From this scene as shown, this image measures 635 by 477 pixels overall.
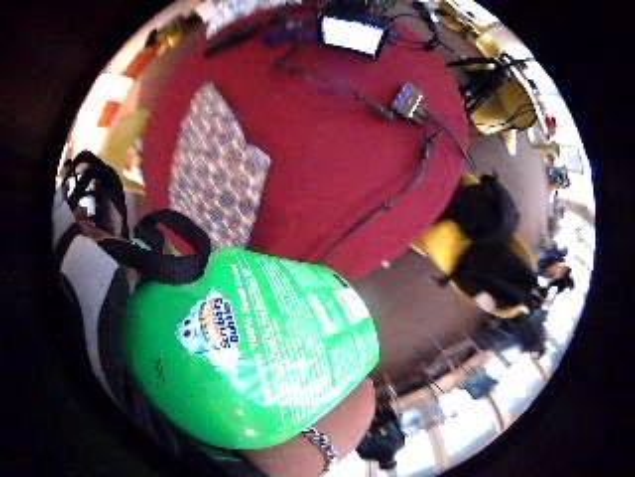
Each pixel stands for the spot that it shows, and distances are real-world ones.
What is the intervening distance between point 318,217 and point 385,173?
0.149 metres

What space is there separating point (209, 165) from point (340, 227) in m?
0.261

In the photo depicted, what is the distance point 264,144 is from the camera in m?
0.233

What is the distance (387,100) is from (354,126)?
0.346 feet

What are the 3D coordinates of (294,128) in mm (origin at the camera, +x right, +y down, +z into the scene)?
(-49, -179, 230)

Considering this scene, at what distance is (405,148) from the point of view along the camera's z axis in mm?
246

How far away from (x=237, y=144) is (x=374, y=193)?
0.255 m

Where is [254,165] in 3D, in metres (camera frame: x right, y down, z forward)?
(-0.113, -0.107, 0.227)

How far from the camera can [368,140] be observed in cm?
24.1

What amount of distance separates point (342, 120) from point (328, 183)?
123 mm

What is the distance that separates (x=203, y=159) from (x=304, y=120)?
197 millimetres

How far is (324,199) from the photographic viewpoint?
0.254 meters

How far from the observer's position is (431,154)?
23.6cm

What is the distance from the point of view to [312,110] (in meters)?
0.223

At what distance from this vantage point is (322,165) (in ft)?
0.813

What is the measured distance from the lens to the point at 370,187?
257 millimetres

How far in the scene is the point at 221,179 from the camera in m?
0.220

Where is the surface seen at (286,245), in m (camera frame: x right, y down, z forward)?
(-0.063, 0.028, 0.259)
